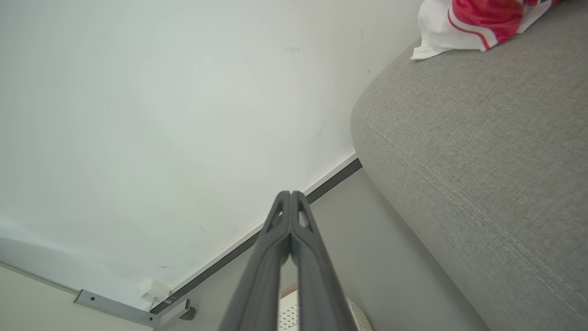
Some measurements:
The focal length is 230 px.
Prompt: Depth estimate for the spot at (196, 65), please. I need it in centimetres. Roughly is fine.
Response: 54 centimetres

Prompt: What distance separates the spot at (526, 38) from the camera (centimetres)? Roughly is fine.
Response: 20 centimetres

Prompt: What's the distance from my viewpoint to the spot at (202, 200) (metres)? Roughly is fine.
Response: 0.77 metres

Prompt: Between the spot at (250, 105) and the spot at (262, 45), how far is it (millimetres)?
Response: 148 millimetres

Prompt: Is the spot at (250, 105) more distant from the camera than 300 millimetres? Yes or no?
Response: Yes

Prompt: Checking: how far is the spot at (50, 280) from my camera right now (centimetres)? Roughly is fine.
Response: 70 centimetres

